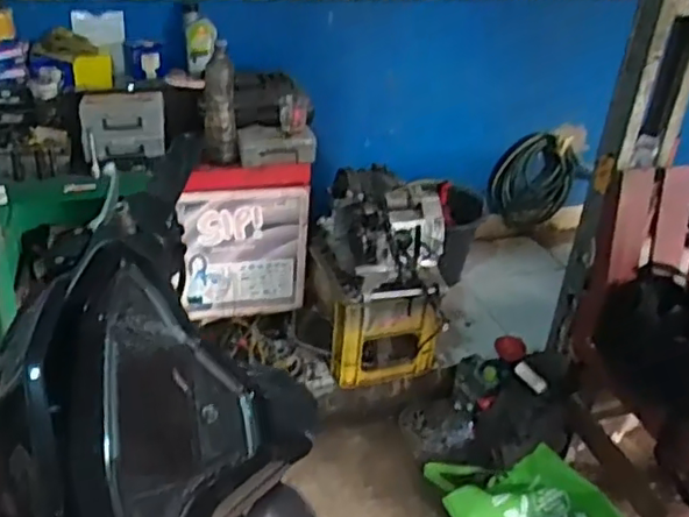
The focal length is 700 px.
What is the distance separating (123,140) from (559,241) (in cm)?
156.3

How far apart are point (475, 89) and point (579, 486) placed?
1197 millimetres

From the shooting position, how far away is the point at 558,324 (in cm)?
181.3

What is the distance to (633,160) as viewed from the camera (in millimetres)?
1510

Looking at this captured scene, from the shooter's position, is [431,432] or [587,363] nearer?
[587,363]

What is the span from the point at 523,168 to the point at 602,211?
842 mm

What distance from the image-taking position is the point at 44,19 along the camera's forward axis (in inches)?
70.31

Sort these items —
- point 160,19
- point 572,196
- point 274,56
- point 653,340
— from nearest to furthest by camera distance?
point 653,340 → point 160,19 → point 274,56 → point 572,196

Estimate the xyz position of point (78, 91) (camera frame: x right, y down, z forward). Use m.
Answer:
(-0.677, -0.425, 1.758)

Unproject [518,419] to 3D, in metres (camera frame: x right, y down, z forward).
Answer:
(0.424, 0.394, 1.747)

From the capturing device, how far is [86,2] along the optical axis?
179.7 centimetres

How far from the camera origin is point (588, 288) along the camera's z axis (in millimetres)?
1618

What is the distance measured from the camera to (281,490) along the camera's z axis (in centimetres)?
89.0

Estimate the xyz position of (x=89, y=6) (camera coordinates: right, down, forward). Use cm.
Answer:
(-66.6, -65.7, 180.2)

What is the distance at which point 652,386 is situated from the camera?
1488 millimetres

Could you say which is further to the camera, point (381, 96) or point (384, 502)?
point (381, 96)

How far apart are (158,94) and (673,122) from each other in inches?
44.89

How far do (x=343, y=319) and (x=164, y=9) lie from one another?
3.080 ft

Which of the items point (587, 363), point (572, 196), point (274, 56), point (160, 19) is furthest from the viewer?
point (572, 196)

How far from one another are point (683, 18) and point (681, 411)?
0.768 metres

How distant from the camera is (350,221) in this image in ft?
5.570

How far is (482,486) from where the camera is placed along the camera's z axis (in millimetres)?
1743

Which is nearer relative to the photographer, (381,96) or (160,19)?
(160,19)
